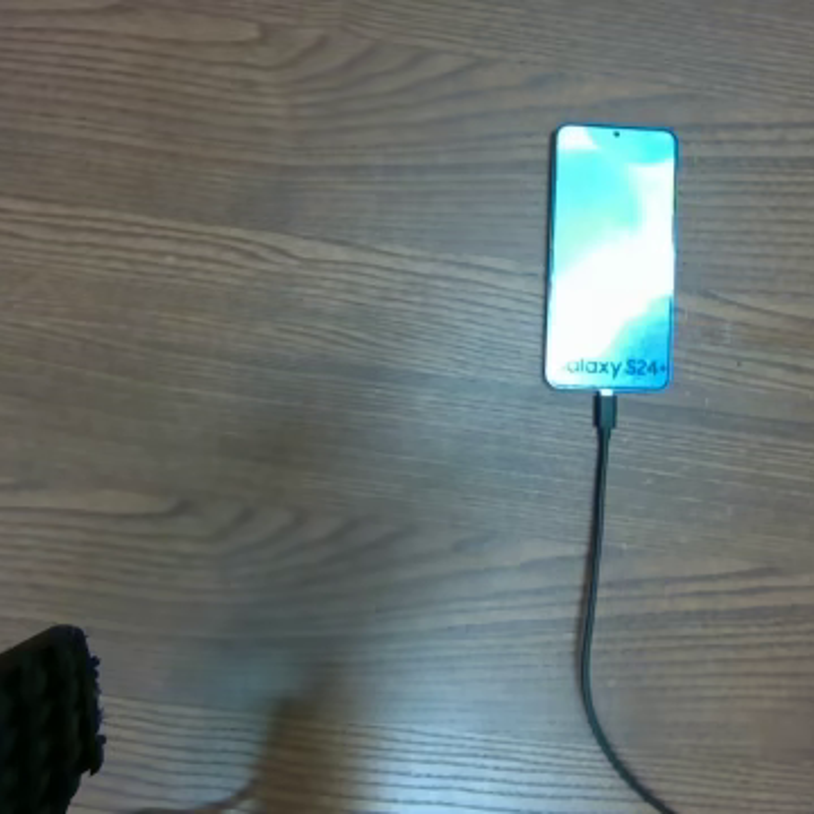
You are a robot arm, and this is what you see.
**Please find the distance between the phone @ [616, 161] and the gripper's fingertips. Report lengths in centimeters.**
~40.0 cm.

